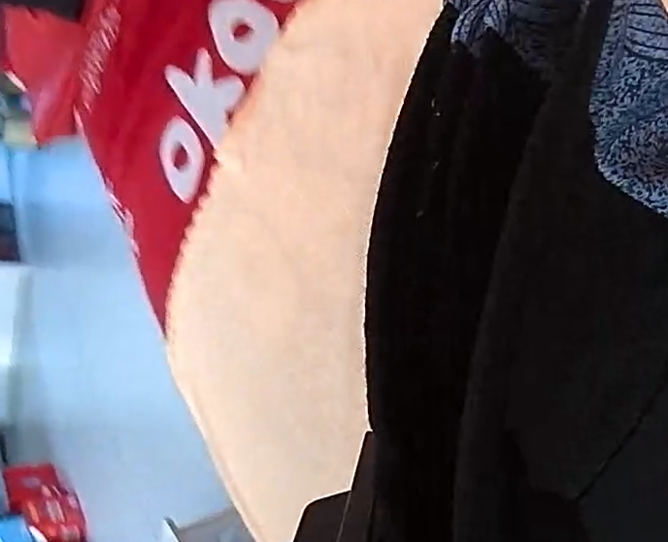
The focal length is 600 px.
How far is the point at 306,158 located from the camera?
479 mm

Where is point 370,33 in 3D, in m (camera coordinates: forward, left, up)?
(0.420, -0.022, 0.175)

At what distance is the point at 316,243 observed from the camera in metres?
0.47

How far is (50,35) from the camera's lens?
1.19 m

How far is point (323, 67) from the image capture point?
0.46 metres

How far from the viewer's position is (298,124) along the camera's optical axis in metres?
0.49

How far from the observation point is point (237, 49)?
58.8 cm

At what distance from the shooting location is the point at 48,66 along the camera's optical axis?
1213 mm

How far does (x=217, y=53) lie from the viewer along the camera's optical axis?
62.2 cm

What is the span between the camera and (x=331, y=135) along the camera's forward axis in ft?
1.50
